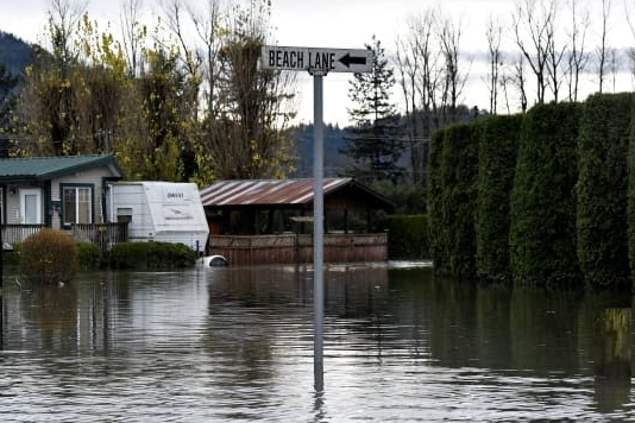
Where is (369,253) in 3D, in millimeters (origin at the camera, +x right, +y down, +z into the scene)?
(2253, 1839, 54285)

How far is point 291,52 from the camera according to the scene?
11.5m

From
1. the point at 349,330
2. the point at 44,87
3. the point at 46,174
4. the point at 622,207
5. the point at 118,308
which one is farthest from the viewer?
the point at 44,87

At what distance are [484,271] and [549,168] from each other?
435cm

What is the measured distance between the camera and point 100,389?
1277cm

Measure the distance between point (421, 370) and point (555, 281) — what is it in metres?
17.2

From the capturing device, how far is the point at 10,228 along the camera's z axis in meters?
45.4

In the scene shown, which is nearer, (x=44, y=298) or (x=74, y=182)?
(x=44, y=298)

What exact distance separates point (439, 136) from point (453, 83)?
138 ft

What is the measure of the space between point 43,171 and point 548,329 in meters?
31.1

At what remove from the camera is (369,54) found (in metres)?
11.8

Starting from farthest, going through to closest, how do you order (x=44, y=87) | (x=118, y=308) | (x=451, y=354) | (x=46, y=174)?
(x=44, y=87) → (x=46, y=174) → (x=118, y=308) → (x=451, y=354)

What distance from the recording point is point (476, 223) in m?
34.5

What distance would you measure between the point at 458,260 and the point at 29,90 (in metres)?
32.6

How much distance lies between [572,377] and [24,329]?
936 centimetres

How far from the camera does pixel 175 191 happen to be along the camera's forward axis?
5008cm

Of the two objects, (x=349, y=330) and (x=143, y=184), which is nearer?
(x=349, y=330)

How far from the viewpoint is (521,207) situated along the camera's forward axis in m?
31.6

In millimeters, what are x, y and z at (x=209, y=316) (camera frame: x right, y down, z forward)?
(-1871, 1830, 21667)

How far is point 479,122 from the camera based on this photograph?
34.9 m

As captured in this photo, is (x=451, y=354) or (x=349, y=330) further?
(x=349, y=330)

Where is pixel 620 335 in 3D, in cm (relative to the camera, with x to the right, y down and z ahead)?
(317, 130, 1307)

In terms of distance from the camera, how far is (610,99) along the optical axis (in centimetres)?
2908
